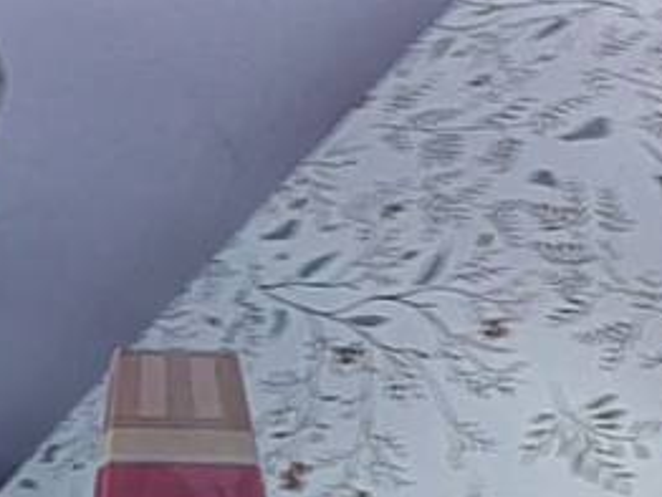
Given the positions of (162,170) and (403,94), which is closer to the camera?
(403,94)

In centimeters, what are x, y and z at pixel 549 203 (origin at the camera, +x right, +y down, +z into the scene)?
(11.6, -2.6, 45.0)

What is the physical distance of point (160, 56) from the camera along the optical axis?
63.6 cm

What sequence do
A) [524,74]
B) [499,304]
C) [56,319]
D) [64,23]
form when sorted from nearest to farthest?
1. [499,304]
2. [524,74]
3. [64,23]
4. [56,319]

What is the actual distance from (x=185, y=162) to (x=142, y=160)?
3.5 centimetres

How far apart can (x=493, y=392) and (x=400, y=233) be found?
0.481 ft

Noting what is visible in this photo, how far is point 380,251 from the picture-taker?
0.514 metres

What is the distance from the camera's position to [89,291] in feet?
2.186

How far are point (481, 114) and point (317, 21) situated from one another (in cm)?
20.3

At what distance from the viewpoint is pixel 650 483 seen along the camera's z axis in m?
0.311

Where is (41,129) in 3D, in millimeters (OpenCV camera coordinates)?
(-211, -92, 611)

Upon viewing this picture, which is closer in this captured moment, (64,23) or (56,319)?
(64,23)

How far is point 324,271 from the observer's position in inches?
21.07

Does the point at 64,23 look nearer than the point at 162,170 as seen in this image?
Yes

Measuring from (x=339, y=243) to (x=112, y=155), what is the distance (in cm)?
20.8

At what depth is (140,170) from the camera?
2.152ft

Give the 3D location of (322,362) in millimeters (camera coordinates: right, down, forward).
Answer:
(-5, 63, 480)

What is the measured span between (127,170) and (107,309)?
0.380 ft

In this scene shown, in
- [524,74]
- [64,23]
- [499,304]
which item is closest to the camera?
[499,304]

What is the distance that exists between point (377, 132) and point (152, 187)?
185mm

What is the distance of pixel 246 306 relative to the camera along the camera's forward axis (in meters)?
0.563

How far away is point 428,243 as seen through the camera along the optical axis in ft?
1.609

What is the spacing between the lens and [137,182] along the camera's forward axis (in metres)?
0.658
